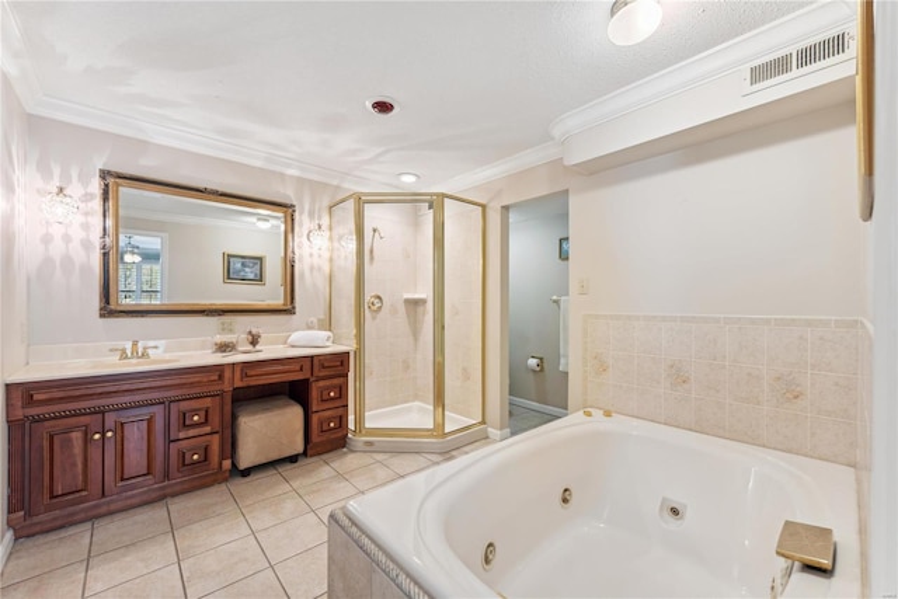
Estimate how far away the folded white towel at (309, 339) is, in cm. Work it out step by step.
Edges: (287, 338), (333, 338)
Physical size ~ 34.6 cm
Size in the image = 333 - 287 = 46 px
Focal length ~ 380 px
Depth = focal length * physical size / size in the image = 380 * 34.6 / 46 = 285.8 cm
